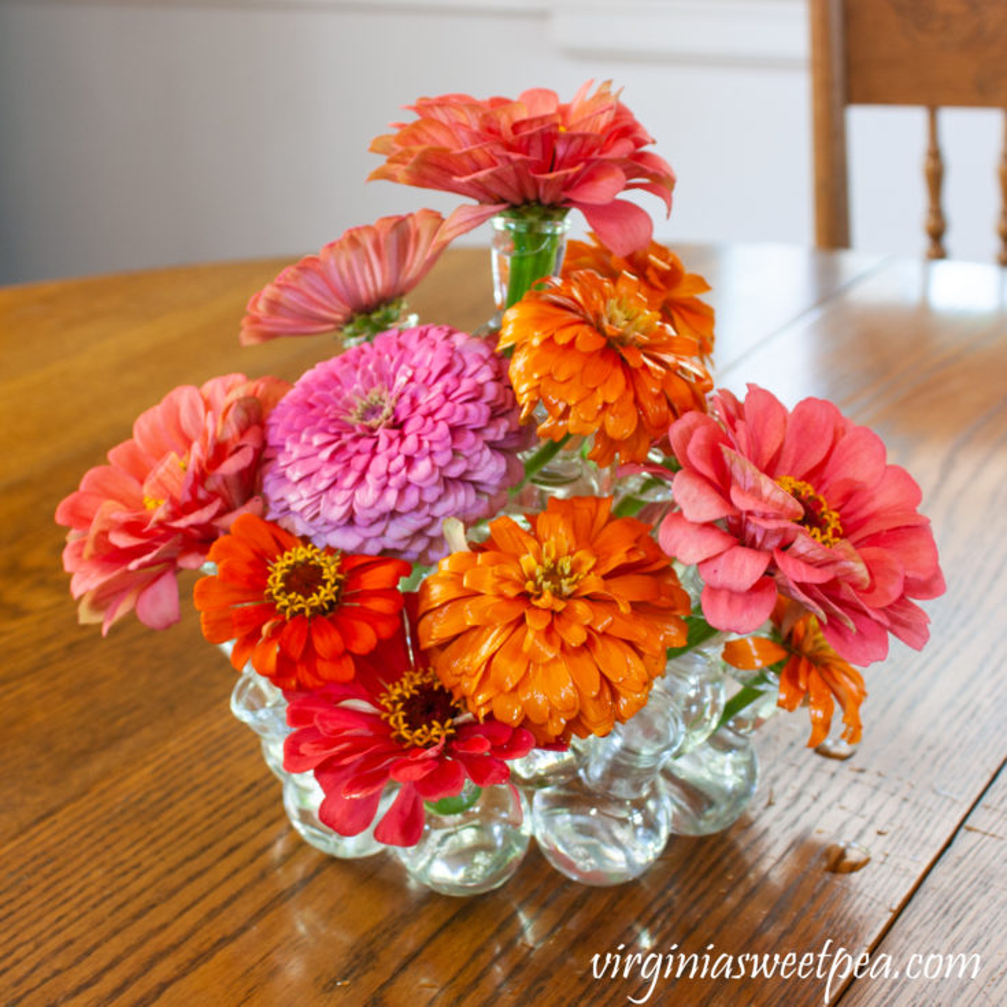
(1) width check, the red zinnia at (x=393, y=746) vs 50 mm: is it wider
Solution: Yes.
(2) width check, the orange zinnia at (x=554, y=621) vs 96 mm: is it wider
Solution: No.
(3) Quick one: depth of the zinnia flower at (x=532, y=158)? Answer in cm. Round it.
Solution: The camera is 58 cm from the zinnia flower at (x=532, y=158).
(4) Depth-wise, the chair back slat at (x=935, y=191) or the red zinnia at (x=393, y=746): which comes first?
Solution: The red zinnia is in front.
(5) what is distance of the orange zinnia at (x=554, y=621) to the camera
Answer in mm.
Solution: I'd say 557 mm.
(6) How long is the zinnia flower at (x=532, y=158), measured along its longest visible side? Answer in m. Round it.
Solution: About 0.09 m, I think.
